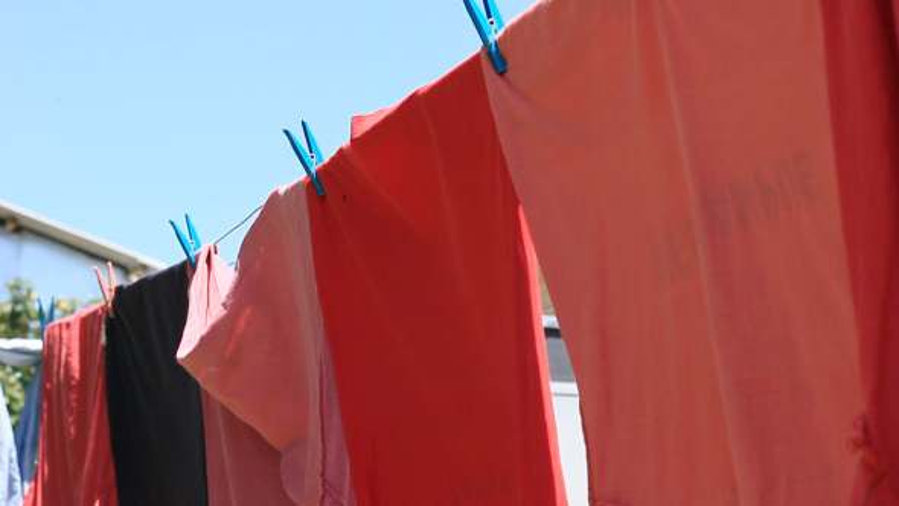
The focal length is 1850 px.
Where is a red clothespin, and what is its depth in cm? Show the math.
Position in the image: (108, 287)
Edge pixels: (107, 262), (110, 317)
Size in pixels = √((110 − 107)² + (317 − 262)²) = 55 px
Real size ≈ 7.2 cm
Depth = focal length × real size / size in pixels = 1850 × 7.2 / 55 = 242.2 cm
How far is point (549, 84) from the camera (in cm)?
172.1
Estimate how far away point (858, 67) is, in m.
1.490
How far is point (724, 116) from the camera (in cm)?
158.7
